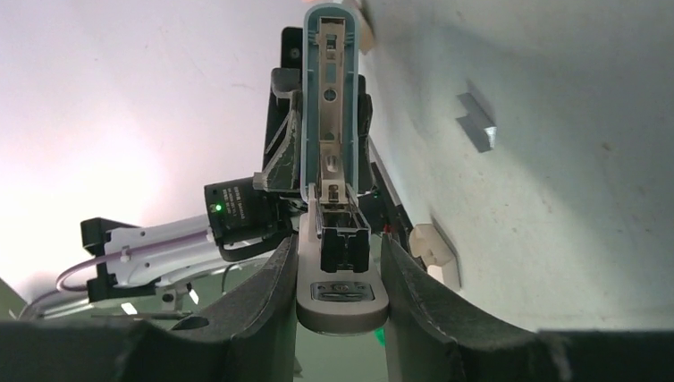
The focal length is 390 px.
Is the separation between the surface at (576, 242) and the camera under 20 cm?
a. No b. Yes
b.
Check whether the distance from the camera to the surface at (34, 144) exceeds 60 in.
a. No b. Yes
a.
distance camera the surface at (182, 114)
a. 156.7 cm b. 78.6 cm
b.
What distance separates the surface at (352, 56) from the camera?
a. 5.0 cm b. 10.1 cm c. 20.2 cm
c.
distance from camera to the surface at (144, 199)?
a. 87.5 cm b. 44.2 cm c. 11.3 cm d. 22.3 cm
a.
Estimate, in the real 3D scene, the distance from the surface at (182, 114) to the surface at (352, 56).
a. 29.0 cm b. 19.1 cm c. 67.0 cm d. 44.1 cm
c.
